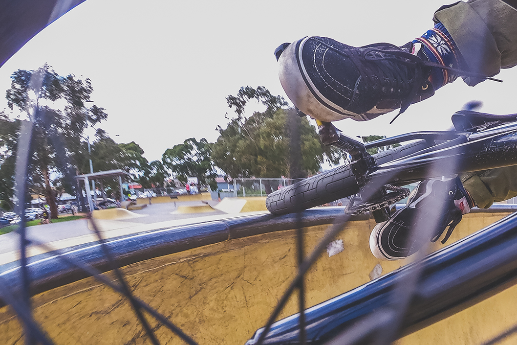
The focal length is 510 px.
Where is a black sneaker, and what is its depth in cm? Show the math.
Location: (350, 78)
Edge pixels: (280, 74), (430, 83)
Size in the image = √((430 - 280)² + (83 - 74)²) = 150 px
Real size ≈ 22.7 cm
Distance = focal length · real size / size in the image = 510 · 22.7 / 150 = 77.2 cm
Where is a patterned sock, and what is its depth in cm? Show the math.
Location: (440, 54)
Edge pixels: (432, 29), (449, 82)
Size in the image = √((449 - 432)² + (82 - 29)²) = 56 px
Real size ≈ 9.9 cm
Distance = focal length · real size / size in the image = 510 · 9.9 / 56 = 90.2 cm
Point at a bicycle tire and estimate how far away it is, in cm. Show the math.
Location: (329, 185)
Edge pixels: (268, 208), (428, 144)
Size in the image = √((428 - 268)² + (208 - 144)²) = 172 px
Real size ≈ 28.1 cm
Distance = focal length · real size / size in the image = 510 · 28.1 / 172 = 83.3 cm
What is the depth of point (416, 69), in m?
0.883
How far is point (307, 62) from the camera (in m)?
0.732
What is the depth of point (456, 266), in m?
0.655
